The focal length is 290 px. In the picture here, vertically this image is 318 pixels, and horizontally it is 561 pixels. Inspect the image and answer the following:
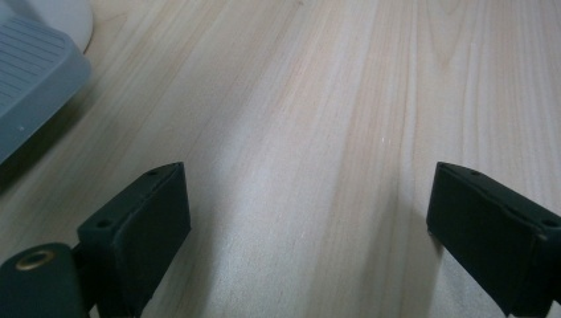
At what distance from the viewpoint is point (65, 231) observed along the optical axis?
9.8 cm

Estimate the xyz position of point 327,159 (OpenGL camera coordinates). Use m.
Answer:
(0.018, 0.000, -0.112)

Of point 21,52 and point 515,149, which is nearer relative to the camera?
point 21,52

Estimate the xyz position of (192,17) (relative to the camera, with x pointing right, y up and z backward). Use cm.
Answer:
(-4.7, 7.5, -15.2)

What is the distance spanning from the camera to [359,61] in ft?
0.452

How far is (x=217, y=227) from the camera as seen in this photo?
99 millimetres

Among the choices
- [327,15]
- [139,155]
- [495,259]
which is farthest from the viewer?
[327,15]

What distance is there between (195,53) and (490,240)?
0.136 m

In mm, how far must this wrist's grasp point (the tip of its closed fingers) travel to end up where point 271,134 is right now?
22

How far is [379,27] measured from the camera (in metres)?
0.149

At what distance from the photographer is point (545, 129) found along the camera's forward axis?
120mm

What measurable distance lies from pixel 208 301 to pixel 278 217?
0.112 feet

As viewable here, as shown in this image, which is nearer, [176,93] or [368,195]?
[368,195]

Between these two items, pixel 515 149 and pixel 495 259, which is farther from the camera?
pixel 515 149

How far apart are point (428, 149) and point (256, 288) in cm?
8.4

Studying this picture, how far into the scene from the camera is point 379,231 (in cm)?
9.9

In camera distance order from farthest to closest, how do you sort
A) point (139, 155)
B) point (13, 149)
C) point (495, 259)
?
point (139, 155), point (13, 149), point (495, 259)

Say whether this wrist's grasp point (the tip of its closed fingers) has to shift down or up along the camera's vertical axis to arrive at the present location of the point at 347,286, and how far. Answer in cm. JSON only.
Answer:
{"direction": "down", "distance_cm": 3.3}

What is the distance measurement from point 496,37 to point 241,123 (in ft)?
0.454

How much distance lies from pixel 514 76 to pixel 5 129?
7.82 inches

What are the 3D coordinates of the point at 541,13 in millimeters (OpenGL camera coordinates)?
(142, 79, -155)

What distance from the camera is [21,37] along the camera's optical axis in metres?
0.097

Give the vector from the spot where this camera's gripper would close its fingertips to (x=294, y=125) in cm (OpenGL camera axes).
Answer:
(-0.4, 2.2, -0.6)

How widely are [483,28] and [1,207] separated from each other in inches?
8.97

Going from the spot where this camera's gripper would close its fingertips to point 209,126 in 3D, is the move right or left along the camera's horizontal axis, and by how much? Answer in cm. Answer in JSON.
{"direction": "left", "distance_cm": 3.9}

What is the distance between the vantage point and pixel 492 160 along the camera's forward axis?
0.369 feet

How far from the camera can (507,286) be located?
2.46 inches
